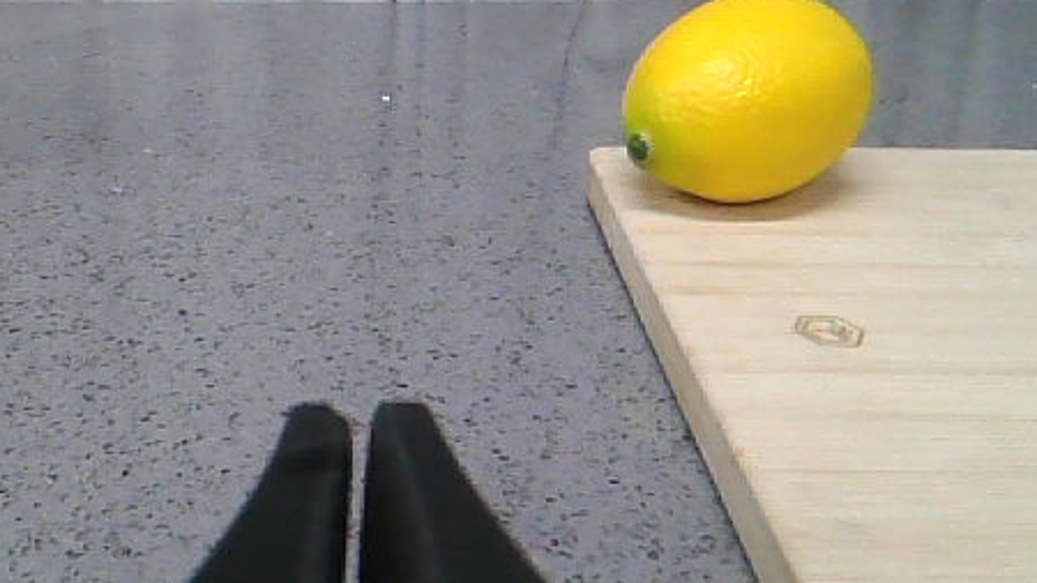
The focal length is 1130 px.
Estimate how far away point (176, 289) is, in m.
0.364
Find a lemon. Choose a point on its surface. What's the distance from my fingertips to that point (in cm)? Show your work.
Where the fingertips would meet: at (357, 483), depth ≈ 11.6 cm
Lemon: at (752, 93), depth ≈ 34.6 cm
Forward = object depth − fingertip depth = 34.6 − 11.6 = 23.0 cm
Right of the fingertips ≈ 11.9 cm
Down from the fingertips ≈ -5.3 cm
Straight-line distance = √(forward² + right² + down²) = √(23.0² + 11.9² + (-5.3)²) = 26.4 cm
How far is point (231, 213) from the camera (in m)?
0.420
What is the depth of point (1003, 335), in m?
0.299
